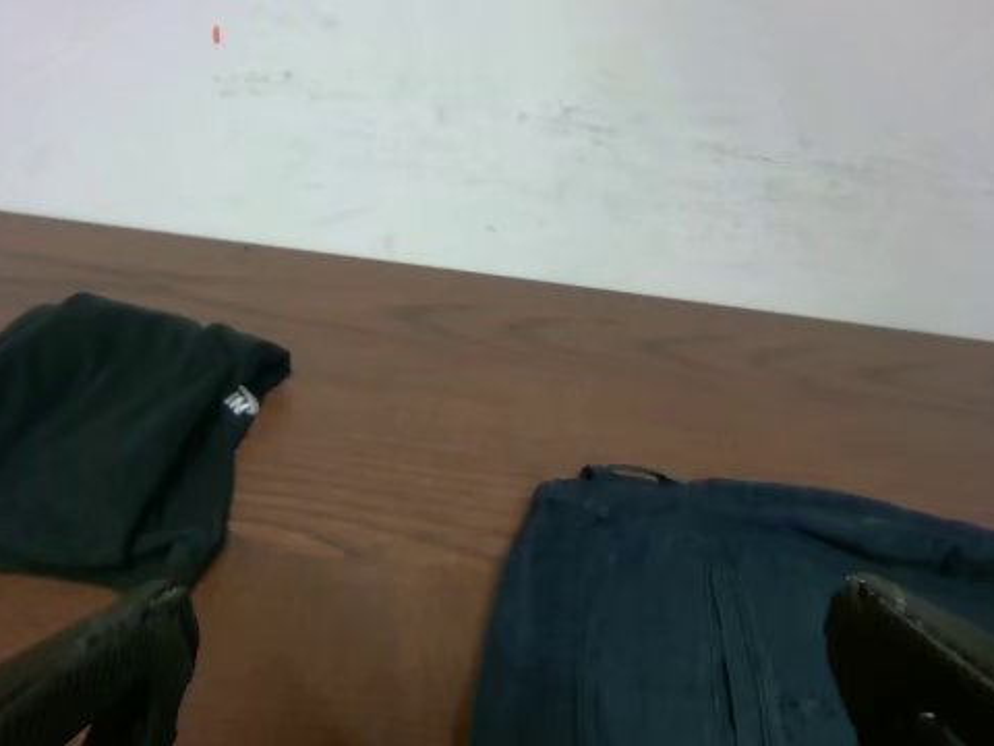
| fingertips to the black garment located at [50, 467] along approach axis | 18.0cm |
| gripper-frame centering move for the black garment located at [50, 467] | 21.0cm to the left; 9.7cm down |
